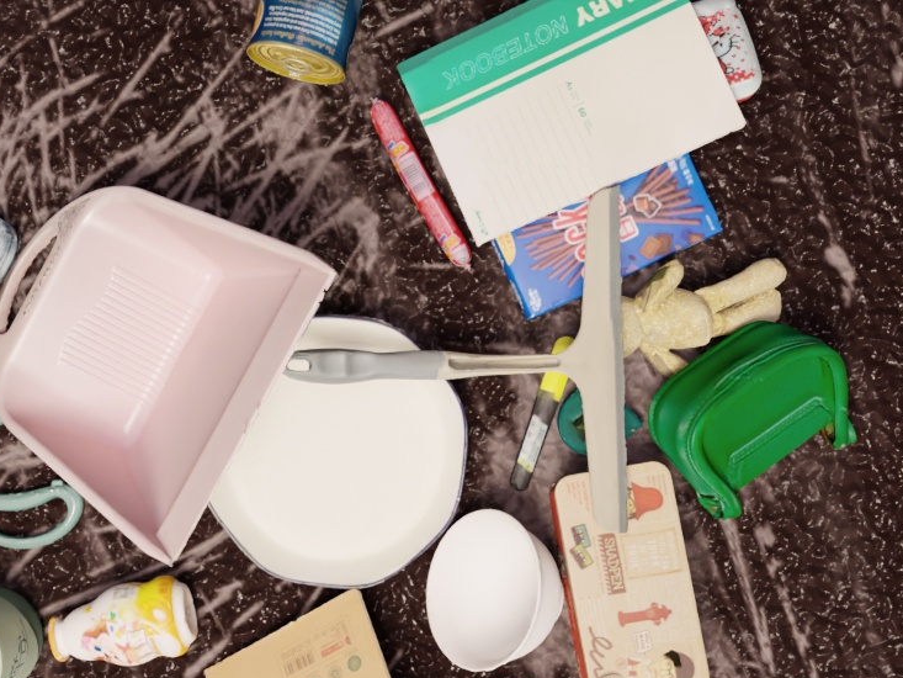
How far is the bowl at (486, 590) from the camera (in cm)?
84.0
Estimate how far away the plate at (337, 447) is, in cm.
86.3
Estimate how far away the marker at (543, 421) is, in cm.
86.7
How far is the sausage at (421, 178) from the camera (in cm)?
86.4
